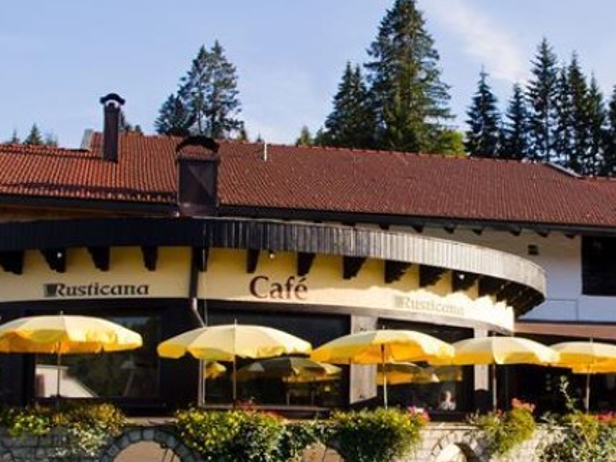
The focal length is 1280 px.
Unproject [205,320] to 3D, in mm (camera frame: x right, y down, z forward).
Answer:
(-1729, 1515, 21964)

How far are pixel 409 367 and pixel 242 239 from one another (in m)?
4.35

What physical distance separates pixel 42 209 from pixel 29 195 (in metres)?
0.52

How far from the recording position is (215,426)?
1722 cm

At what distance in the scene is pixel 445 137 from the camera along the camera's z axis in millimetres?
67721

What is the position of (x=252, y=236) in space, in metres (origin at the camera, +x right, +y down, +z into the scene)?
(-0.91, 0.10, 21.42)

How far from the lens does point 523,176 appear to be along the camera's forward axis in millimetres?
36875

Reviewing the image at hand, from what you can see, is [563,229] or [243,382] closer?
[243,382]

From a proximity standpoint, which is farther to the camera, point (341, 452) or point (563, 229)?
point (563, 229)

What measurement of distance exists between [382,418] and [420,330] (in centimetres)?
609

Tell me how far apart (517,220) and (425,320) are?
8.88m

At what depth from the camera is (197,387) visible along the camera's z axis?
70.5 ft

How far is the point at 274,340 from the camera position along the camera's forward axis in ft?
62.0

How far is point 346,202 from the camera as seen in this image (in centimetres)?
3141

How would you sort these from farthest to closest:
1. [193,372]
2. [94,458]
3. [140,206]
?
1. [140,206]
2. [193,372]
3. [94,458]

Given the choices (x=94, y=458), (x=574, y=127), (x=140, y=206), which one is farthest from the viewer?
(x=574, y=127)

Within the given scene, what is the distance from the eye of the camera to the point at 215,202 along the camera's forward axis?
85.2 ft

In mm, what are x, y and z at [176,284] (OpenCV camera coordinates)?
(-2201, 900, 21894)

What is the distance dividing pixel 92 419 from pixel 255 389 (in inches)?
201

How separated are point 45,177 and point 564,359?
13.6 metres

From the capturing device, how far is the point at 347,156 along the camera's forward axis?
36.2 meters

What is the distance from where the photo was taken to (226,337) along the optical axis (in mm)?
18824
